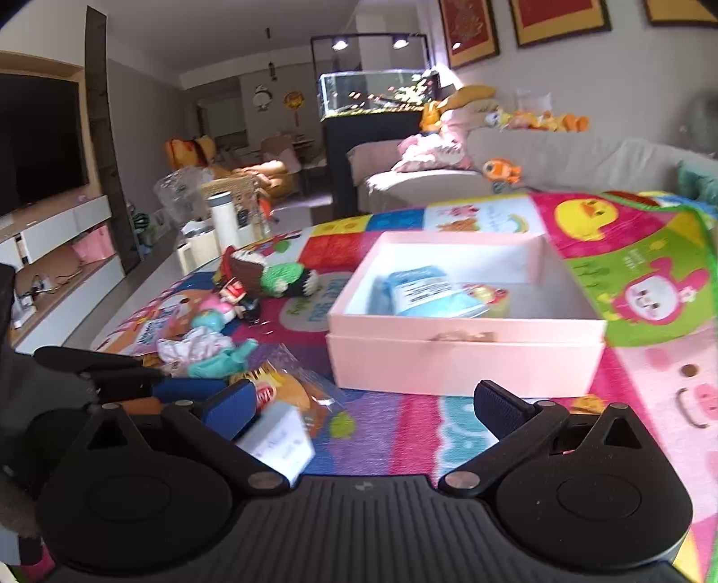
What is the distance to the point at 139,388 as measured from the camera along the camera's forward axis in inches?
6.88

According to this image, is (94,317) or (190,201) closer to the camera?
(190,201)

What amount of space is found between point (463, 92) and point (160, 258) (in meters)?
2.834

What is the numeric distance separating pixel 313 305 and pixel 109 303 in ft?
7.683

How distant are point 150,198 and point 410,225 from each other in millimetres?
3833

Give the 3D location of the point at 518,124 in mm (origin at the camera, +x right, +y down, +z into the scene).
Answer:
(798, -925, 1416)

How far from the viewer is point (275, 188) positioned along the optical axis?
224.0 centimetres

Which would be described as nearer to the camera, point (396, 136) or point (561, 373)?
point (561, 373)

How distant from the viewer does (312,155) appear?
4.362m

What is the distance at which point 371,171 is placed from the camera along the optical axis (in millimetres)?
2121

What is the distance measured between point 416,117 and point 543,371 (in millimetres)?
2483

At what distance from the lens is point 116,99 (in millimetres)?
2326

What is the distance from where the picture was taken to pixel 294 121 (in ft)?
16.719

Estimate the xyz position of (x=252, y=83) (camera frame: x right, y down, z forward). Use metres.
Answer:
(-1.926, -3.818, 4.665)

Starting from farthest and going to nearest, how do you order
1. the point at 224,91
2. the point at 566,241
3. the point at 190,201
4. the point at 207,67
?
the point at 224,91, the point at 207,67, the point at 190,201, the point at 566,241

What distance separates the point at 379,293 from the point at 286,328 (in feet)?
0.353

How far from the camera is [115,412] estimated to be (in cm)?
6.8

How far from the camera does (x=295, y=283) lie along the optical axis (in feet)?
1.311

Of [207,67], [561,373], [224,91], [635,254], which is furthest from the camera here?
[224,91]

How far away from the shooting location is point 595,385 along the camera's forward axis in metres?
0.219

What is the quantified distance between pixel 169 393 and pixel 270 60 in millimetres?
5863

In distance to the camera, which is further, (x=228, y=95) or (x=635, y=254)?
(x=228, y=95)

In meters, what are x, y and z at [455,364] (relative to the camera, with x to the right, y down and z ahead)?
(0.062, 0.041, 0.219)
